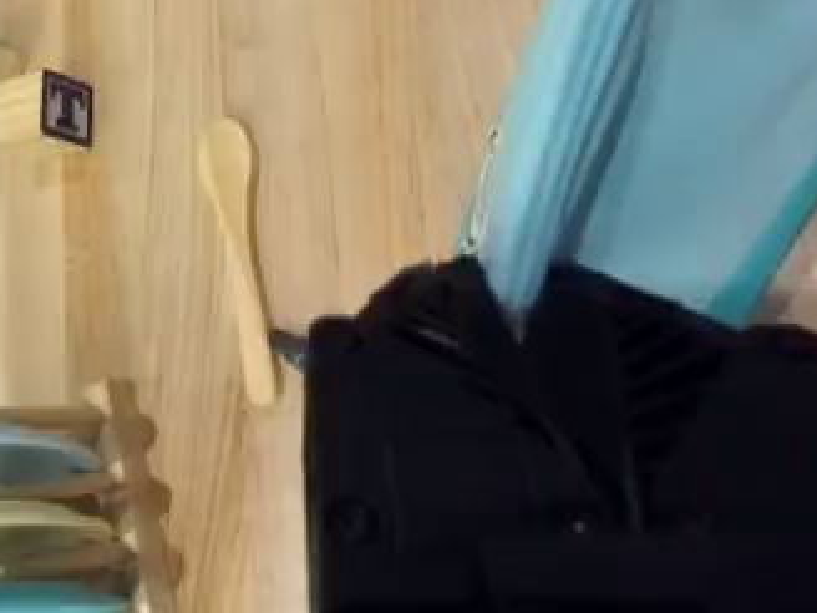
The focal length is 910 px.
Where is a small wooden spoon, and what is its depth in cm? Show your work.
Pixel: (225, 143)
Opposite edges: (222, 118), (248, 393)
Span in pixels = √((248 − 222)² + (393 − 118)²) = 276 px
Real span ≈ 10.6 cm
Distance = focal length × real span ÷ span in pixels = 910 × 10.6 ÷ 276 = 34.9 cm
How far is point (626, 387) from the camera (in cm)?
15.2
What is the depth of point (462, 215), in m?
0.298
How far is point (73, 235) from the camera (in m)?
0.396
